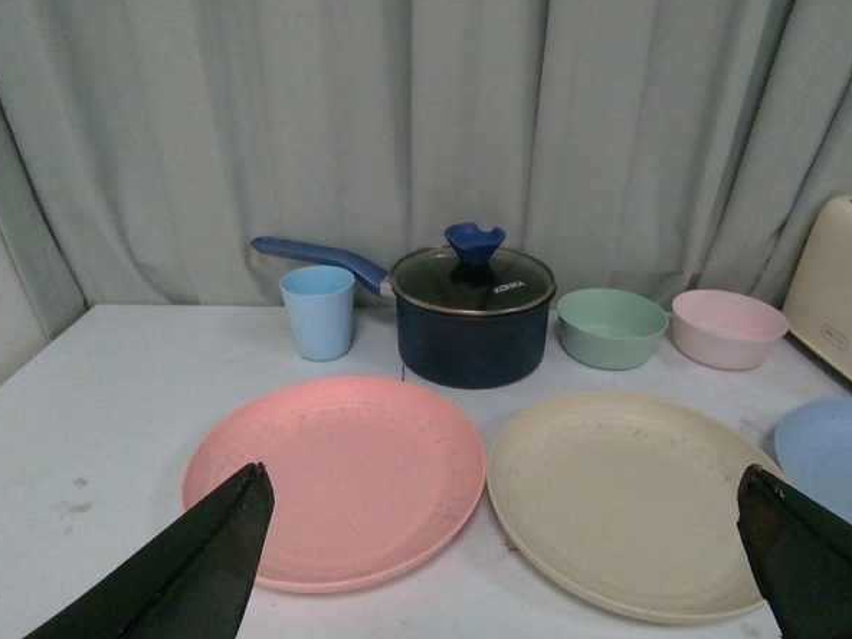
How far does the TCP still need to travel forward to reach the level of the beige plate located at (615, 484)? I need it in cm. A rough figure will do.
26
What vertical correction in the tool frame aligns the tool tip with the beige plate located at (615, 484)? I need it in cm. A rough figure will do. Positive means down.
25
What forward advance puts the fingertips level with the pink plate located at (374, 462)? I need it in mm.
295
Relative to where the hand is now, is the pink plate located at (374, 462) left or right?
left
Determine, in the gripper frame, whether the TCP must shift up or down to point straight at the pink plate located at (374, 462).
down
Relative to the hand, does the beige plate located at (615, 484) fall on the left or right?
right
